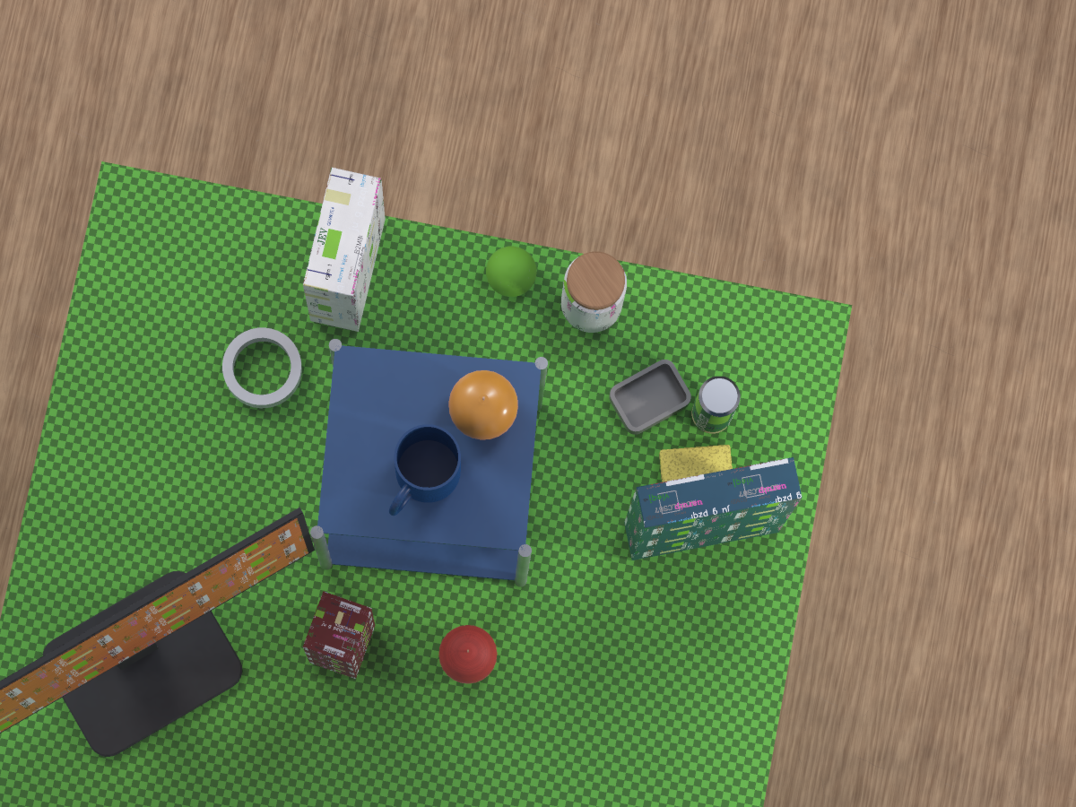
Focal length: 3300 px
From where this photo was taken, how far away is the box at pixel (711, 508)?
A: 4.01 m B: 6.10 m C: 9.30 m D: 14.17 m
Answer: A
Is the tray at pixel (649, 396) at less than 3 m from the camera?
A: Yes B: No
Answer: B
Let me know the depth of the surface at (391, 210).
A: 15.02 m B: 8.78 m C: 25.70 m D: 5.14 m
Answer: D
